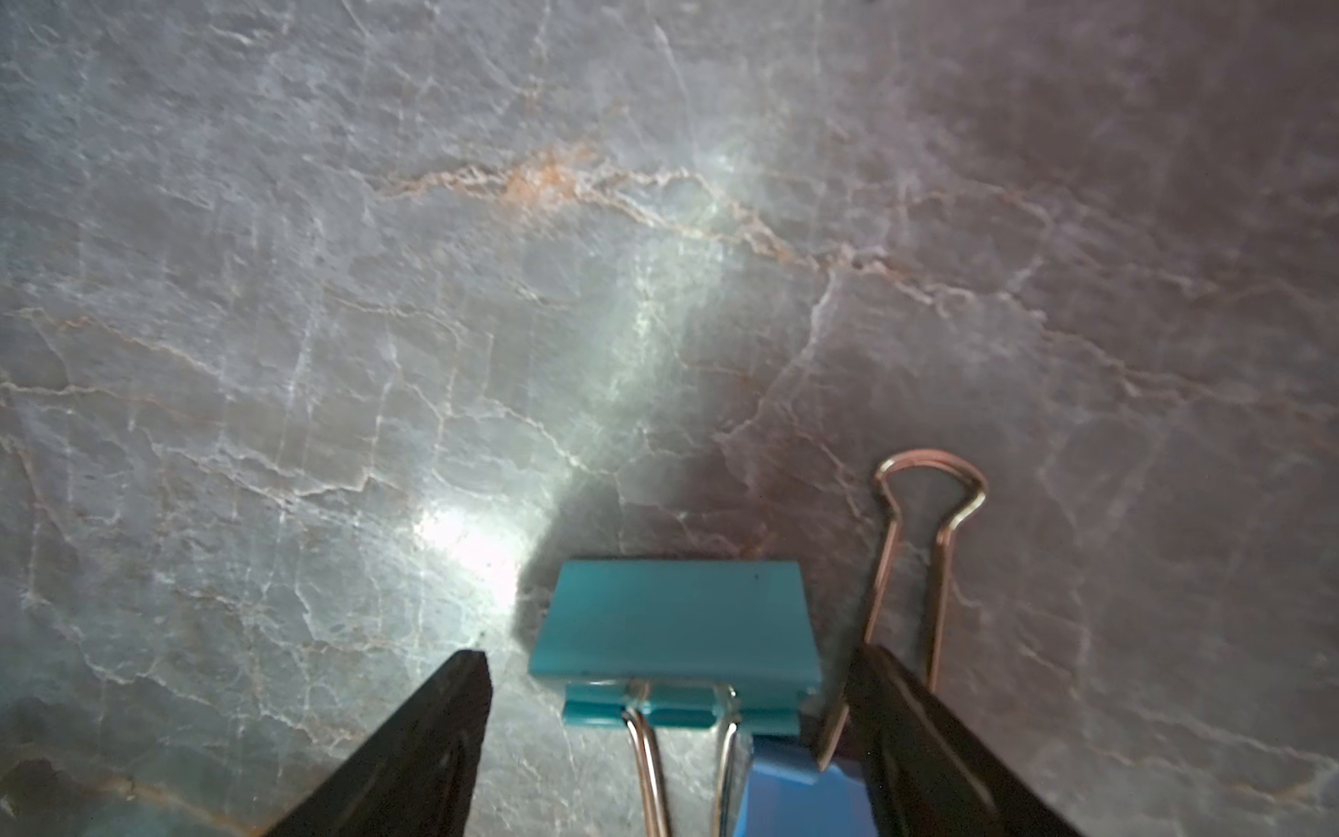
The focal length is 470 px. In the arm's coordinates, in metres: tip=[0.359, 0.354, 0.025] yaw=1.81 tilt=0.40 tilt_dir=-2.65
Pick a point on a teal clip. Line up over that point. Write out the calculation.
Teal clip: pixel (673, 624)
Going straight down, the gripper lands at: (663, 680)
Gap right in the picture ~ 0.002 m
Gap up in the picture ~ 0.013 m
Picture right, in the arm's axes = (cos(yaw), sin(yaw)) = (cos(1.81), sin(1.81)) = (-0.237, 0.972)
Picture up, in the arm's axes = (-sin(yaw), cos(yaw)) = (-0.972, -0.237)
Move = gap right * picture right + gap up * picture up = 0.002 * (-0.237, 0.972) + 0.013 * (-0.972, -0.237) = (-0.013, -0.001) m
Target = tip + move = (0.359, 0.354) + (-0.013, -0.001) = (0.346, 0.353) m
Length of the move = sqrt((-0.013)**2 + (-0.001)**2) = 0.013 m
Lined up before the move (within 0.02 m)? 0.013 < 0.02, so yes
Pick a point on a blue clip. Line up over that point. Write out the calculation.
Blue clip: pixel (785, 794)
Going straight down, the gripper lands at: (663, 680)
Gap right in the picture ~ 0.026 m
Gap up in the picture ~ -0.027 m
Picture right, in the arm's axes = (cos(yaw), sin(yaw)) = (cos(1.81), sin(1.81)) = (-0.237, 0.972)
Picture up, in the arm's axes = (-sin(yaw), cos(yaw)) = (-0.972, -0.237)
Move = gap right * picture right + gap up * picture up = 0.026 * (-0.237, 0.972) + (-0.027) * (-0.972, -0.237) = (0.020, 0.032) m
Target = tip + move = (0.359, 0.354) + (0.020, 0.032) = (0.379, 0.386) m
Length of the move = sqrt(0.020**2 + 0.032**2) = 0.038 m
Lined up before the move (within 0.02 m)? 0.038 >= 0.02, so no
